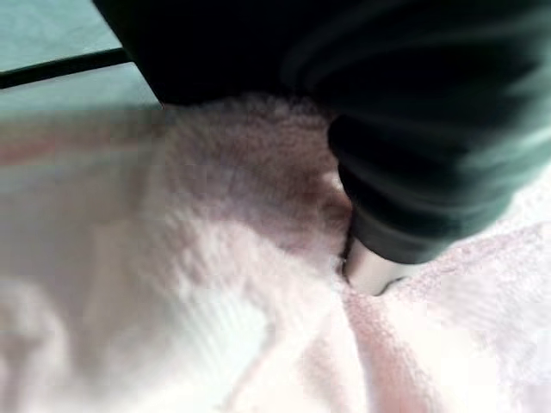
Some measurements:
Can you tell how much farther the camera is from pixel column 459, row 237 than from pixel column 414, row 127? Approximately 23 mm.
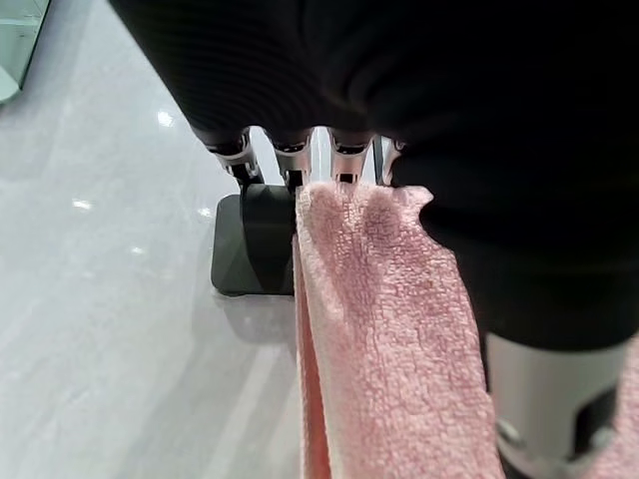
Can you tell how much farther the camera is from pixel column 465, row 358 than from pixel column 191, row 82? Approximately 56 mm.
